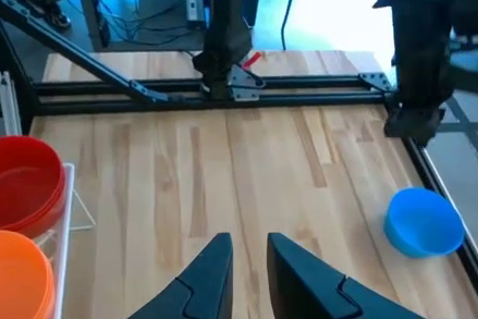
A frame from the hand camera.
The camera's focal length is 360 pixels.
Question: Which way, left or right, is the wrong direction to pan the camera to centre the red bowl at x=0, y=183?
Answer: right

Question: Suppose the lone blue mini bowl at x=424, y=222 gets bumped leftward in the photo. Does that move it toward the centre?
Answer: yes

